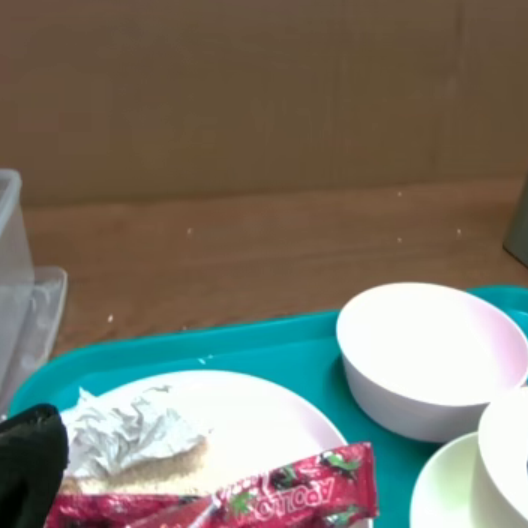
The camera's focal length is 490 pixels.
> Which side of the round white plate near (443,485) do I nudge, right or left, so it ends up closer to the middle of the image?
right
> If the photo were mistakenly rotated 180 degrees and then flipped top-to-bottom, which side of centre would the white paper near (126,431) be on, right or left?
right
